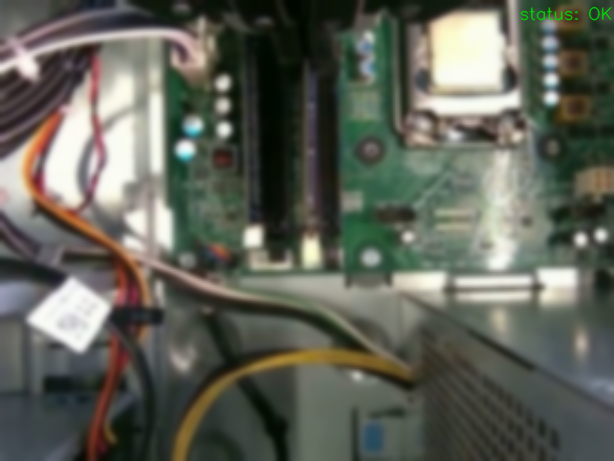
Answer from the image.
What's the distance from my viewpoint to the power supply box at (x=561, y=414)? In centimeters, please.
6.4

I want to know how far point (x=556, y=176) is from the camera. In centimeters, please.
18.7

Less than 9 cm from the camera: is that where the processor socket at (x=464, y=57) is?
no

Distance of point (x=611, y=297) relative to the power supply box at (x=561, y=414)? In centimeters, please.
11.7

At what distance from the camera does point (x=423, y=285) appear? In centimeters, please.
19.4

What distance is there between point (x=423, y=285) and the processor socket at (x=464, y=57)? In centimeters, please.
9.3

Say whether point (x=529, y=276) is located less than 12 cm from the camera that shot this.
no

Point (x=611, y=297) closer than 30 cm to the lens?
yes

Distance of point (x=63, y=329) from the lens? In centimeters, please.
10.4

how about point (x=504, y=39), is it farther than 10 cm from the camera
yes

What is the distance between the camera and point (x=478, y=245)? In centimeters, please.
18.8

